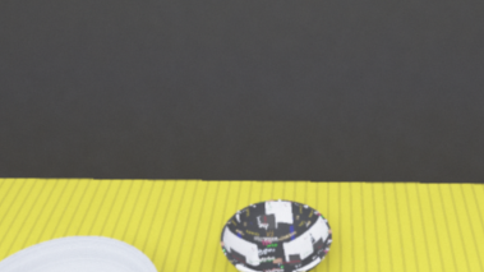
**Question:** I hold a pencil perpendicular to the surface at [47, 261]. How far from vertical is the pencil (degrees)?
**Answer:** 59 deg

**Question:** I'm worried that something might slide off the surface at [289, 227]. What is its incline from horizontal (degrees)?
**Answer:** 44 deg

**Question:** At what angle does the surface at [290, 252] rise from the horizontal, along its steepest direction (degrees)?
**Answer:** 1 deg

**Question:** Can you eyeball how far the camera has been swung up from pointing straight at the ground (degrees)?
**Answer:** 56 deg

